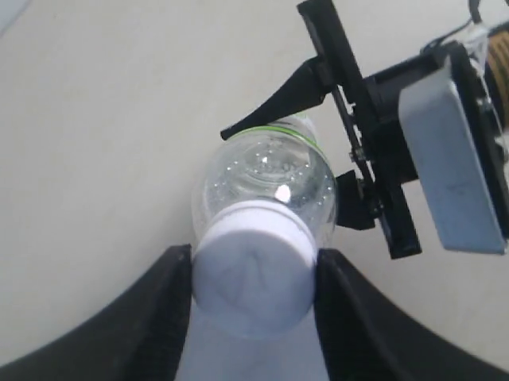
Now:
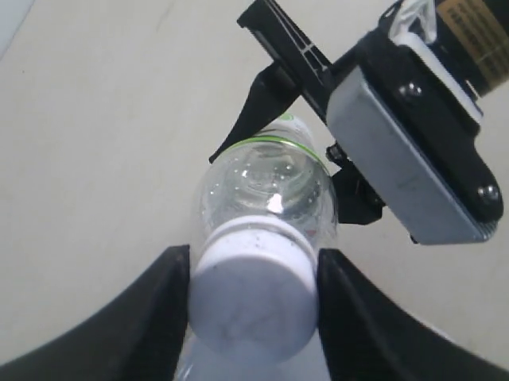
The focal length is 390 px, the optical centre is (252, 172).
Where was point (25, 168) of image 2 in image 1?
[46, 114]
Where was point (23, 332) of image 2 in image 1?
[14, 278]
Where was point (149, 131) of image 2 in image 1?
[181, 102]
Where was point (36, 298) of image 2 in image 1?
[34, 246]
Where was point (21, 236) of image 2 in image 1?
[29, 181]
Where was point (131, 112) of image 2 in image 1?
[166, 80]
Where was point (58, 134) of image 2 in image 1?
[87, 86]
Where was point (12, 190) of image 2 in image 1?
[28, 133]
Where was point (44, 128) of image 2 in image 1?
[73, 77]
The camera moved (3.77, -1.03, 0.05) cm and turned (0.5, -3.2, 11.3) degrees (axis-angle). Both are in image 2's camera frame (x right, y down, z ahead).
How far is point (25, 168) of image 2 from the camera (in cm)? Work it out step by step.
In image 1: (46, 114)
Lens distortion: small
Corrected for the turn = (46, 114) rotated by (-0.5, 3.2, -11.3) degrees = (66, 157)
Parallax in x = 66 - 25 = 41 px
Pixels from centre = 66 - 252 = -186 px
Depth = (focal length · move right - pixels from centre · move ahead) / parallax = (390 · 3.77 - (-186) · 0.05) / 41 = (1470.3 - (-9.3)) / 41 = 1479.6 / 41 = 36.1 cm
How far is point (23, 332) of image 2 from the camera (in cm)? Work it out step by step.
In image 1: (14, 278)
Lens distortion: small
Corrected for the turn = (14, 278) rotated by (-0.5, 3.2, -11.3) degrees = (67, 320)
Parallax in x = 67 - 23 = 44 px
Pixels from centre = 67 - 252 = -185 px
Depth = (focal length · move right - pixels from centre · move ahead) / parallax = (390 · 3.77 - (-185) · 0.05) / 44 = (1470.3 - (-9.25)) / 44 = 1479.55 / 44 = 33.6 cm
